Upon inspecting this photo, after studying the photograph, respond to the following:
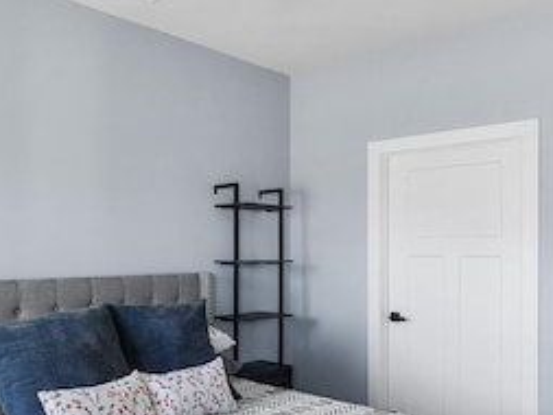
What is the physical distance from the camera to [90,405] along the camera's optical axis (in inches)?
86.6

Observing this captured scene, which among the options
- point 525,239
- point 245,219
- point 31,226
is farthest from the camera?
point 245,219

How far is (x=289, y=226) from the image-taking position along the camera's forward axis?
4.62 m

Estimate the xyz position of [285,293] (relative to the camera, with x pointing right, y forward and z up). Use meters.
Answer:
(0.05, 4.56, -0.65)

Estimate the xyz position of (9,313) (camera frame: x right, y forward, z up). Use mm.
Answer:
(-1256, 2819, -503)

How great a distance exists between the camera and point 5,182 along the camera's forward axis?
2946 millimetres

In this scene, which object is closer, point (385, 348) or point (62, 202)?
point (62, 202)

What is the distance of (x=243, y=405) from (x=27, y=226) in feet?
4.52

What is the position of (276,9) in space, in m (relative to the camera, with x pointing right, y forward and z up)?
(-0.01, 3.49, 1.06)

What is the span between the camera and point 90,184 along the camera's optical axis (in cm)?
332

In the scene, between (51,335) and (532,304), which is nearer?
(51,335)

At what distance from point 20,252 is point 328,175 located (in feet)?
7.36

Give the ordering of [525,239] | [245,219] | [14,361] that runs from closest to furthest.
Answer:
[14,361] → [525,239] → [245,219]

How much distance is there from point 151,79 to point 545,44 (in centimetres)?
221

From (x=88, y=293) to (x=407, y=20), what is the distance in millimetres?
2351

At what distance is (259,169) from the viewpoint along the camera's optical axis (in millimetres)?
4414

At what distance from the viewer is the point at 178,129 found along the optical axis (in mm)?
3827

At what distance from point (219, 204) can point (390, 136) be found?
3.94 feet

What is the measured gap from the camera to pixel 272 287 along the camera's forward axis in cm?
447

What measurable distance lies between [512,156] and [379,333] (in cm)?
139

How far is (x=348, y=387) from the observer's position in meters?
4.28

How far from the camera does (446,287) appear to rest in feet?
12.9

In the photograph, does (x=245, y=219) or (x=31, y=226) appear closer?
(x=31, y=226)
